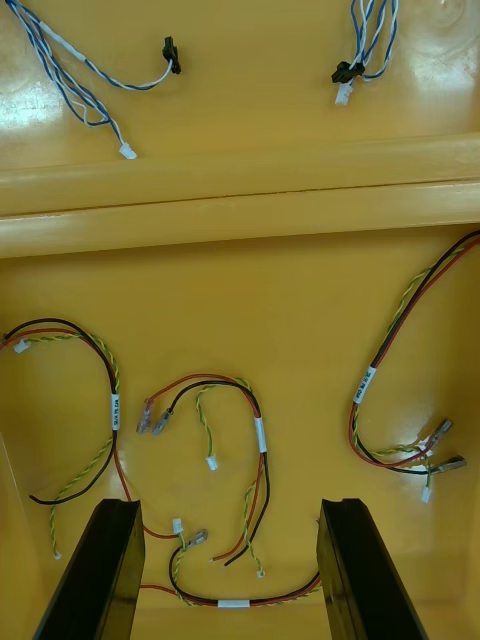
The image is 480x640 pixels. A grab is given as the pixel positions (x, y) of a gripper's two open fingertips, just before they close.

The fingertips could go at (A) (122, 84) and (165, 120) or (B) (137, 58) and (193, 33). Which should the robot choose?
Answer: B

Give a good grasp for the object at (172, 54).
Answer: [[125, 35], [220, 88]]

